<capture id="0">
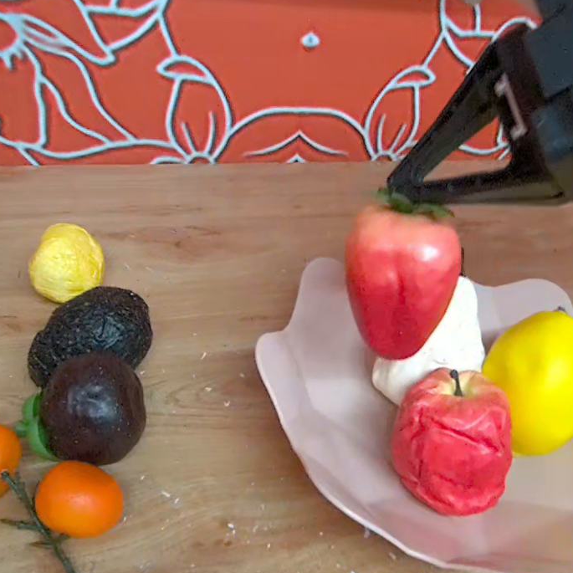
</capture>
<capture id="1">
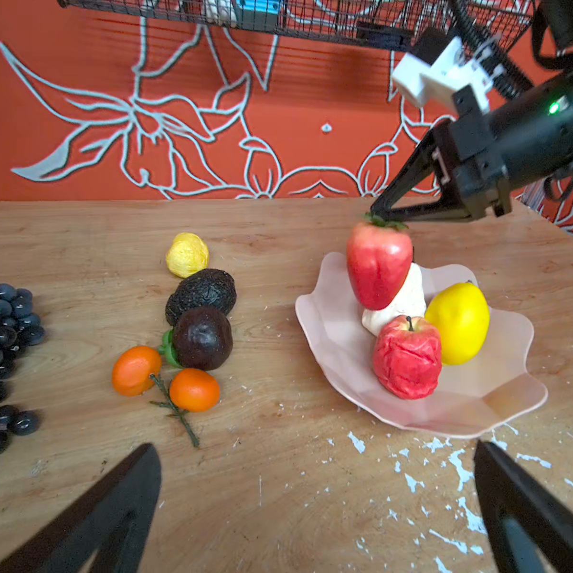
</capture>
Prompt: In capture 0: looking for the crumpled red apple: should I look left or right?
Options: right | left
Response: right

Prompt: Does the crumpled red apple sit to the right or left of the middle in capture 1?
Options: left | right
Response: right

